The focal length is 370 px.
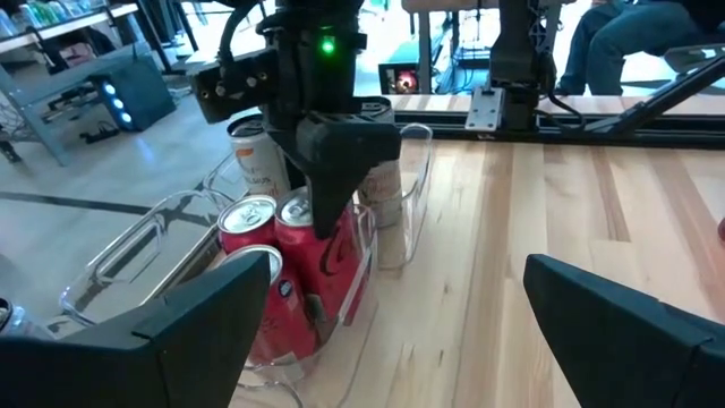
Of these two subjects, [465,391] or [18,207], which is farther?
[18,207]

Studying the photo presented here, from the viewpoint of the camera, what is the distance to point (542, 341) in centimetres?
33.7

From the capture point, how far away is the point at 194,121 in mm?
3056

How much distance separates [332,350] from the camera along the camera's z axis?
360mm

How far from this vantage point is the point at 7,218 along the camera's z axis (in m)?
2.228

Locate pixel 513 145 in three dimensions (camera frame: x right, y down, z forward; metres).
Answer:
(0.243, -0.102, 0.602)

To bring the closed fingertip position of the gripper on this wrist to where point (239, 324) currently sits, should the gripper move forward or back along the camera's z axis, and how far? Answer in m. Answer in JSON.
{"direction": "back", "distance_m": 0.024}

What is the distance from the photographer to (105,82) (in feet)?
9.339

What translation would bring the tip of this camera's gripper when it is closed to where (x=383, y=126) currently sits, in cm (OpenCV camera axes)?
(0.0, -6.6, 10.5)

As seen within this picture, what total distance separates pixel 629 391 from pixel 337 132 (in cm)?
16.8

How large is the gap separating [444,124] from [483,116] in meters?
0.070

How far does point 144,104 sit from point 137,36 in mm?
896

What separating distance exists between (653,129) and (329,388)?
598mm

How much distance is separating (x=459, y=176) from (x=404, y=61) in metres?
1.856

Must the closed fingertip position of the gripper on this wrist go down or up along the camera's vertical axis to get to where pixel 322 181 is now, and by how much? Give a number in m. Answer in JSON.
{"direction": "up", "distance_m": 0.037}

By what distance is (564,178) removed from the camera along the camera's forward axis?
519 mm

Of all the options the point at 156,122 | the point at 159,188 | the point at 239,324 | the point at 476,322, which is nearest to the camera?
the point at 239,324

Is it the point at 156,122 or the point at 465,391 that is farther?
the point at 156,122

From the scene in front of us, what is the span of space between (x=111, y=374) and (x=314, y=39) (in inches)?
9.09

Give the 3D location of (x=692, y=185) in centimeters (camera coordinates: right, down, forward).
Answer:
(42.0, -2.8, 46.7)

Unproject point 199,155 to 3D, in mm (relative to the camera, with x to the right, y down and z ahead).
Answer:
(-1158, -359, 2546)

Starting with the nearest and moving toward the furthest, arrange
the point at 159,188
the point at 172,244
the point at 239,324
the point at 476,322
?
the point at 239,324
the point at 476,322
the point at 172,244
the point at 159,188

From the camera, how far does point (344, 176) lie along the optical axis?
26.0 cm

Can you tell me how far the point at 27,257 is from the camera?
188.5 centimetres

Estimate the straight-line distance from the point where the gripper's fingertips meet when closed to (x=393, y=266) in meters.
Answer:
0.329

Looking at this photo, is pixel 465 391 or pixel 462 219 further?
pixel 462 219

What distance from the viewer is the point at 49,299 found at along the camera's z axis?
1.617 m
